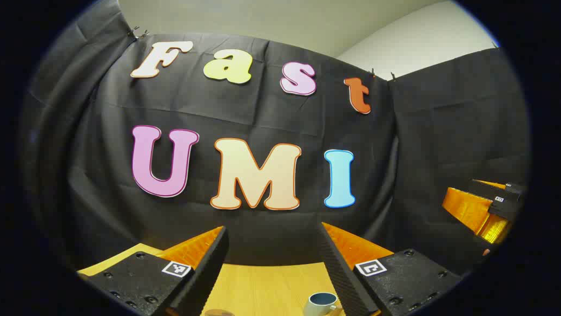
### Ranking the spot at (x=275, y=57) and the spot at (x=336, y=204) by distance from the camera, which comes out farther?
The spot at (x=275, y=57).

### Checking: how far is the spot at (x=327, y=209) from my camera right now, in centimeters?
67.9 centimeters.

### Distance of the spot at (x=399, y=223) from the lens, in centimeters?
68.4 centimeters.

